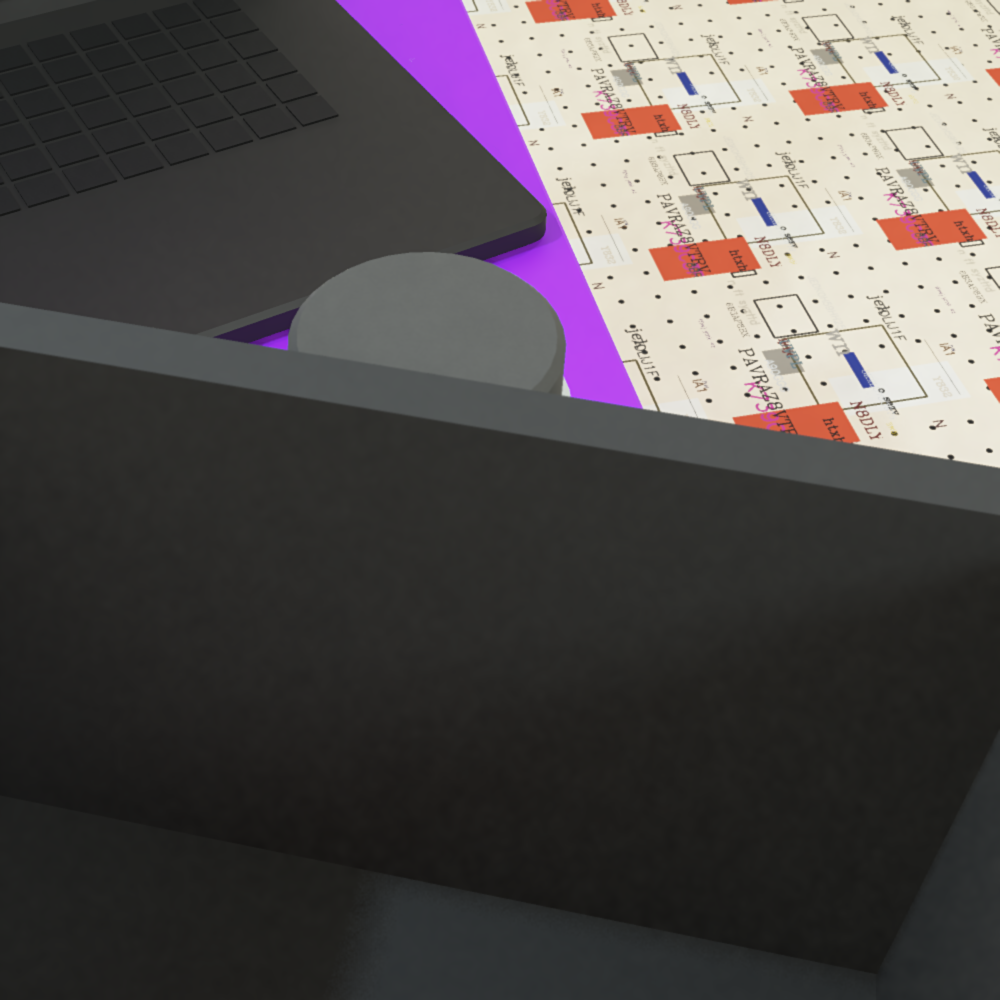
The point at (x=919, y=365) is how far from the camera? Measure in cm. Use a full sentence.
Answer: The distance between the camera and the point at (x=919, y=365) comes out to 147.3 cm.
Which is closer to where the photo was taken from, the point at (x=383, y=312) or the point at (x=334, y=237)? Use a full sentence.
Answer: From the camera's viewpoint, the closer of the point at (x=383, y=312) and the point at (x=334, y=237) is the point at (x=383, y=312).
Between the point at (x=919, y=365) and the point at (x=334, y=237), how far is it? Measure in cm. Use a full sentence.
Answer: In the real scene, the point at (x=334, y=237) and the point at (x=919, y=365) are separated by 103.9 cm, point to point.
